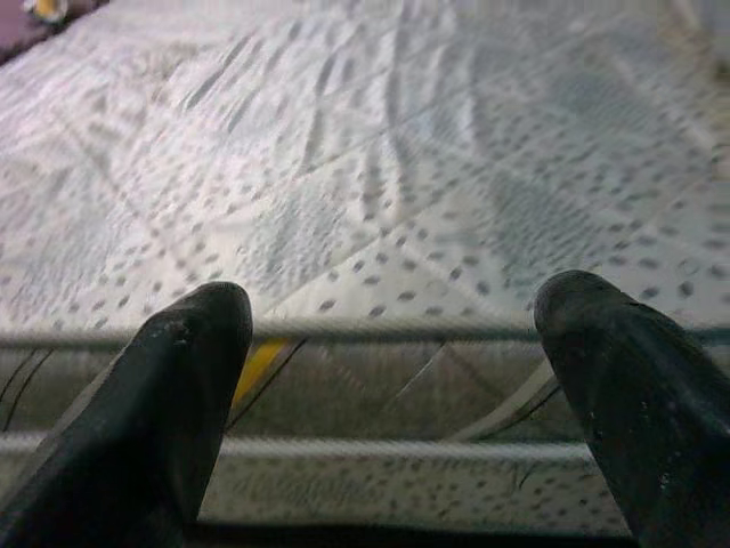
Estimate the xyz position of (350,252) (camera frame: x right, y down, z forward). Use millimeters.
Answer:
(-10, -13, 270)

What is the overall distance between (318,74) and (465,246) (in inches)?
12.39

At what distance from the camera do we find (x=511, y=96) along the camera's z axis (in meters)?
0.382

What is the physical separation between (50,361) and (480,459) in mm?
241

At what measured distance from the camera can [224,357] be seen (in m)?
0.085

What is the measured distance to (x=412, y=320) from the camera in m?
0.228

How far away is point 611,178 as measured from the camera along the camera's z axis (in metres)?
0.284

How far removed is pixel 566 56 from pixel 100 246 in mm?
430

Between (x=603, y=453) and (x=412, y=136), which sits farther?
(x=412, y=136)

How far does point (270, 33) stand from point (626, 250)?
56.4 cm

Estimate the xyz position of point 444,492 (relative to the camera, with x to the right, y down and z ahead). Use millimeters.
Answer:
(47, 132, 282)

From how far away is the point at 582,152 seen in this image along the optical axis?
30.9cm

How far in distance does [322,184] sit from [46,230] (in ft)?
0.698

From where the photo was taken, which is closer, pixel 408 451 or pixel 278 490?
pixel 408 451

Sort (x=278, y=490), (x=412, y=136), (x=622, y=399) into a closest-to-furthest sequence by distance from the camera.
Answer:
(x=622, y=399)
(x=278, y=490)
(x=412, y=136)

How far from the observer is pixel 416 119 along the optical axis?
376 millimetres

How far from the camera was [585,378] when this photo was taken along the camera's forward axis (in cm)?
8.2

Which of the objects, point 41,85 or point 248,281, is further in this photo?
point 41,85

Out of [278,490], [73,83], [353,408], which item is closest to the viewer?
[353,408]

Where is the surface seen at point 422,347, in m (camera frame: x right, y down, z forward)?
(0.026, 0.035, 0.223)

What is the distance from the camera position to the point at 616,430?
73mm

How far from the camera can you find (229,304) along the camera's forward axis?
92mm

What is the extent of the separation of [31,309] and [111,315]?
0.197 feet
